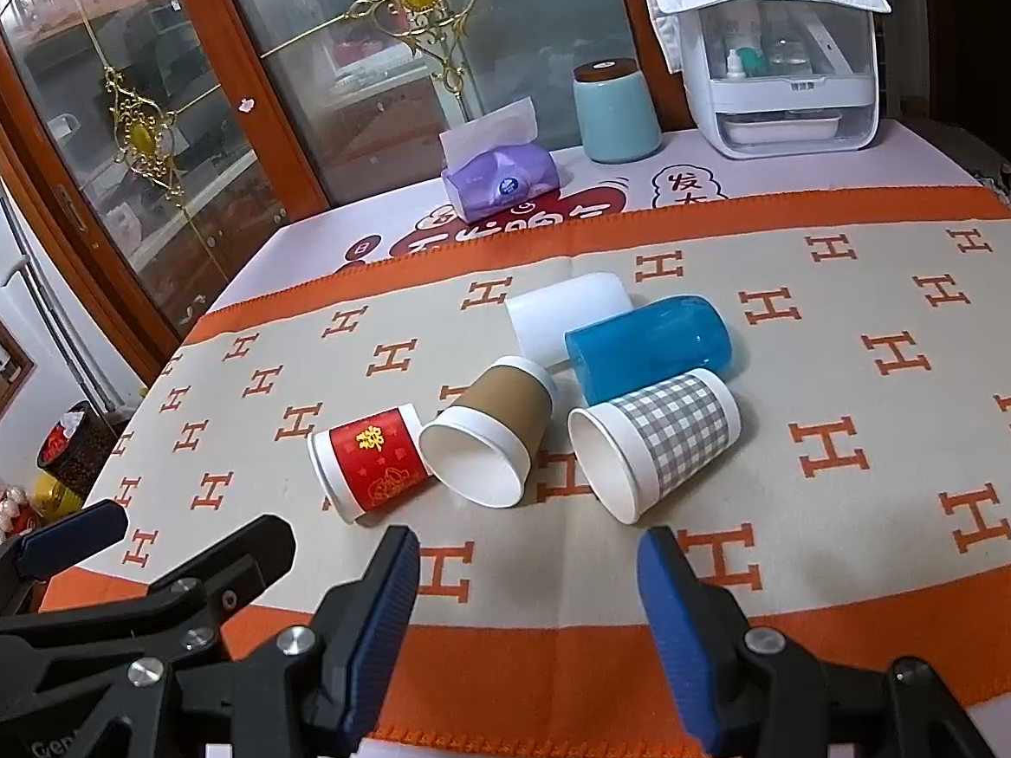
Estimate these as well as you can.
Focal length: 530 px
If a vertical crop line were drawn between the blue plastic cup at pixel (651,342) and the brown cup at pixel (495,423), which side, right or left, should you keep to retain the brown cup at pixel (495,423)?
left
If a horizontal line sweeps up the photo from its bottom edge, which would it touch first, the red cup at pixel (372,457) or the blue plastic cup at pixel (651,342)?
the red cup
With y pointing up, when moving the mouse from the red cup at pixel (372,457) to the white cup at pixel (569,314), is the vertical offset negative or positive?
positive
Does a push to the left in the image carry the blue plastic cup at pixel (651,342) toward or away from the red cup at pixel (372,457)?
toward
